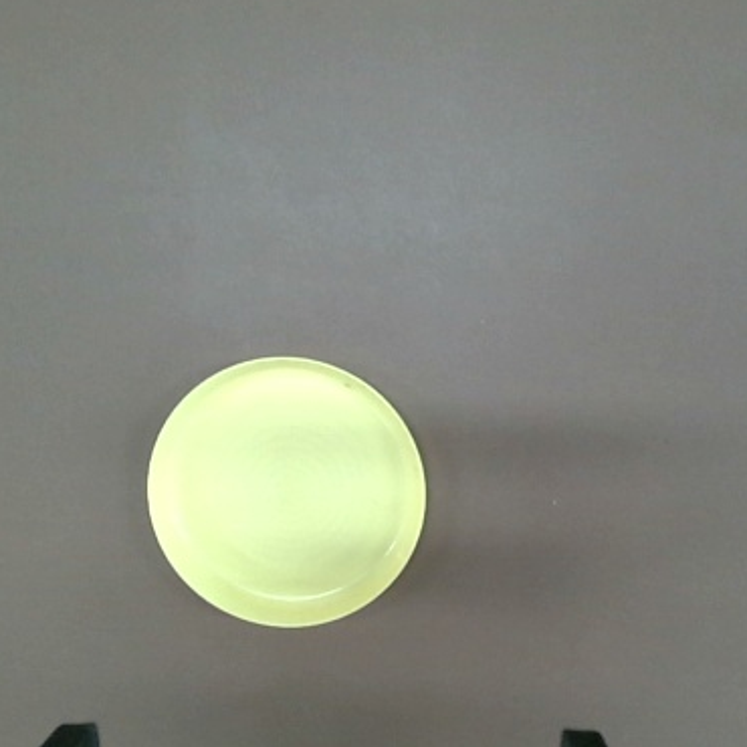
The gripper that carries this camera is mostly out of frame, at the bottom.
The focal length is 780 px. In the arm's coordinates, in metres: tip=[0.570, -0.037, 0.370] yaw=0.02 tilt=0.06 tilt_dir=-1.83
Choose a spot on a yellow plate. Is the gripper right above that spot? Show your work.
Yellow plate: at (287, 469)
Spot straight below the gripper: (376, 455)
Offset right in the image ≈ -0.060 m
Offset up in the image ≈ -0.010 m
Image right, in the arm's axes = (cos(yaw), sin(yaw)) = (cos(0.02), sin(0.02)) = (1.000, 0.020)
Image up, in the arm's axes = (-sin(yaw), cos(yaw)) = (-0.020, 1.000)
Move = offset right · image right + offset up · image up = -0.060 · (1.000, 0.020) + (-0.010) · (-0.020, 1.000) = (-0.060, -0.011) m
Target = tip + move = (0.570, -0.037) + (-0.060, -0.011) = (0.510, -0.048) m
Length of the move = √((-0.060)² + (-0.011)²) = 0.061 m
Lined up (within 0.02 m)? 0.061 ≥ 0.02, so no
